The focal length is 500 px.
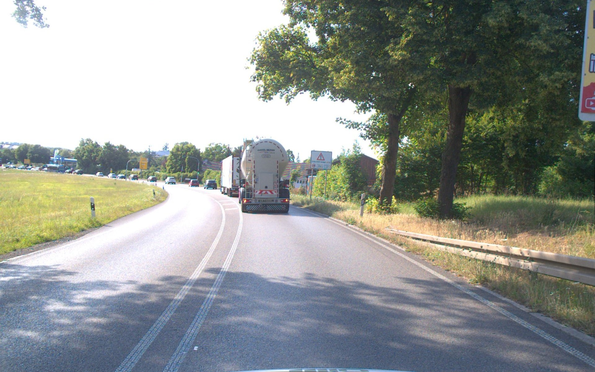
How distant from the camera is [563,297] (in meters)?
6.05

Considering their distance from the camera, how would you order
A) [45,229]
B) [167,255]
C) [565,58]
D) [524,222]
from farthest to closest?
[45,229] > [524,222] > [565,58] > [167,255]

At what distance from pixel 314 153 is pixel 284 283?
27.9 m

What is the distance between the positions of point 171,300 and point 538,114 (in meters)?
12.8

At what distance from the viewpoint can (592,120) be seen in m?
11.1

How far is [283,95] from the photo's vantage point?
73.8 feet

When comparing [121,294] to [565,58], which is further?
[565,58]

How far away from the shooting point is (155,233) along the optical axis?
1531 cm

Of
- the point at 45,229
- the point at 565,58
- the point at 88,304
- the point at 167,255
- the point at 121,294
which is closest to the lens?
the point at 88,304

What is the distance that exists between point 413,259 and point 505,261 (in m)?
2.32

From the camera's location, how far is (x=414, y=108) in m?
20.5

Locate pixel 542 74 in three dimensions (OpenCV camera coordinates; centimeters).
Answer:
(554, -238, 1153)

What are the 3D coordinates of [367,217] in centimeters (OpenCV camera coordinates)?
(245, 124, 1880)

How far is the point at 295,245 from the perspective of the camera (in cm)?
1264

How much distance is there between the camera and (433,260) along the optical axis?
1035 centimetres

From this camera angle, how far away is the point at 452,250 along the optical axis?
34.6 ft

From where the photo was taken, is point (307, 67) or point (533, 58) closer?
point (533, 58)

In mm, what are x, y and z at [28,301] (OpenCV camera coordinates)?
(-3521, 1456, 6439)

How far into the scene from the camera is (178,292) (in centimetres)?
709

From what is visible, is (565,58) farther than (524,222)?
No

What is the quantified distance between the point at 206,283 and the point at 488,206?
14220mm

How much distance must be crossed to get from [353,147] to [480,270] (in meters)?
27.1

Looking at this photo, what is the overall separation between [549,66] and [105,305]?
10705 mm
